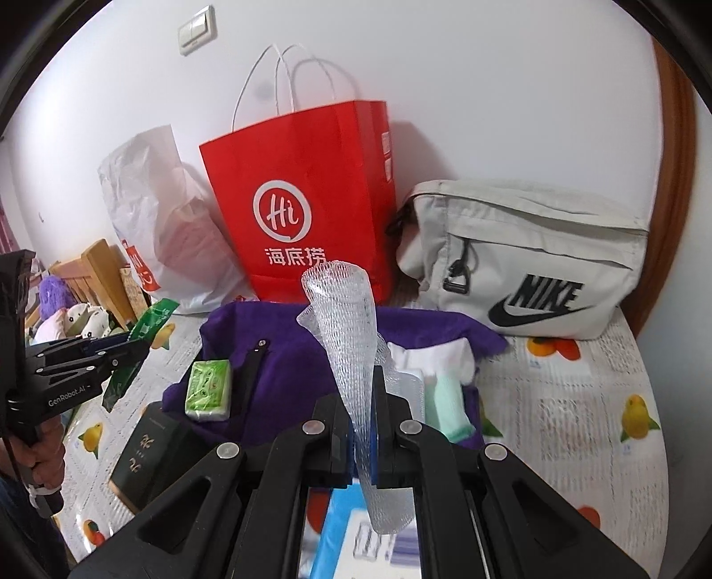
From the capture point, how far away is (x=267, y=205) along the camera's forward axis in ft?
1.031

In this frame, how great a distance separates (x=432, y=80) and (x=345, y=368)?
377 millimetres

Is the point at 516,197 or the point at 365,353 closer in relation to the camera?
the point at 365,353

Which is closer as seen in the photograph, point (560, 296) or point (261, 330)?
point (560, 296)

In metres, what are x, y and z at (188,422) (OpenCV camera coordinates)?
(-0.187, 0.129, 0.231)

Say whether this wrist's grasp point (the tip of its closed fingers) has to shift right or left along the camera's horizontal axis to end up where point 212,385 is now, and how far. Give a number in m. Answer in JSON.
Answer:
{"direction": "left", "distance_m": 0.174}

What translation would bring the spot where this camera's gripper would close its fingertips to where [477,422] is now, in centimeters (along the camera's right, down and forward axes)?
(10.5, 7.2, 8.8)

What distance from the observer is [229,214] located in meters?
0.343

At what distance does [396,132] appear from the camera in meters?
0.332

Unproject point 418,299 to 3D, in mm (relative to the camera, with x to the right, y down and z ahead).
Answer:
(83, -6, 399)

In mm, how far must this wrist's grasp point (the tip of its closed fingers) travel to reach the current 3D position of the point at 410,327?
207

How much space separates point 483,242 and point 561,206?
0.375 ft

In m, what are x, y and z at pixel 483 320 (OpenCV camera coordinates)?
(0.147, 0.020, 0.308)

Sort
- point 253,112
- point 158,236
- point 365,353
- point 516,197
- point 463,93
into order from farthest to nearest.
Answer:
point 253,112
point 158,236
point 463,93
point 516,197
point 365,353

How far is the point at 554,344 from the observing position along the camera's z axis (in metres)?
0.295

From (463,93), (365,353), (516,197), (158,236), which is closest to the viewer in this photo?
(365,353)

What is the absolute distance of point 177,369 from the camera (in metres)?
0.342

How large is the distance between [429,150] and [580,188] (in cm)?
24.8

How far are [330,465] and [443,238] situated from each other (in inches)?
11.15

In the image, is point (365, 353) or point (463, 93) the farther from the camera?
point (463, 93)

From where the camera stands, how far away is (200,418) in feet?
0.843

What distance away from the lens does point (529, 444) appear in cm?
21.0

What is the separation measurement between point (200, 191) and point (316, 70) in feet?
1.046

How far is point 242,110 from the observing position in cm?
34.0

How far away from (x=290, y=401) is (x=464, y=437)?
0.619 ft

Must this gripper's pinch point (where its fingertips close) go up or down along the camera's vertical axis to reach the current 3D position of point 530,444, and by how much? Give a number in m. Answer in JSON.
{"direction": "down", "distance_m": 0.105}

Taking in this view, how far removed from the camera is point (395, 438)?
2.84 inches
